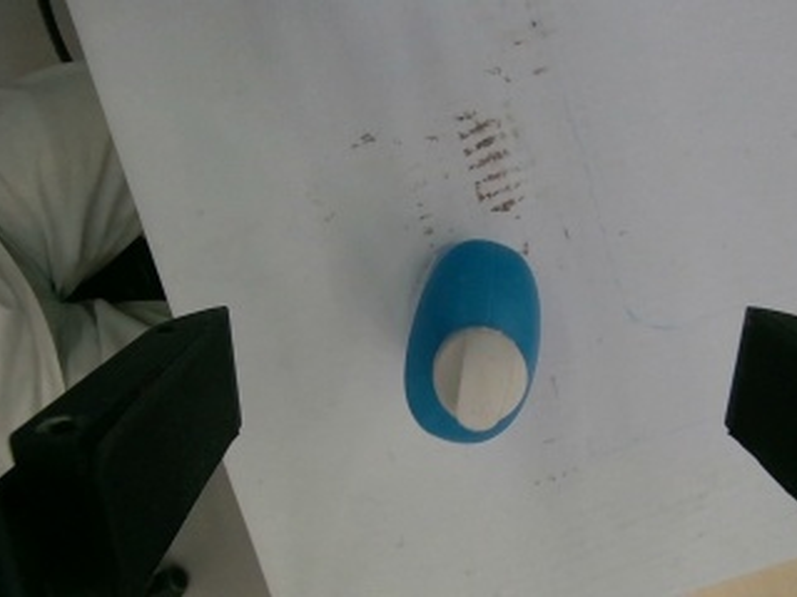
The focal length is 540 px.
* **distance from the blue bottle at (471, 327) to the white sheet at (317, 175) (meters):** 0.218
* **gripper opening for the white cap at (479, 379) (meters):** 0.032
* **more distant: the white sheet at (317, 175) or the blue bottle at (471, 327):** white sheet
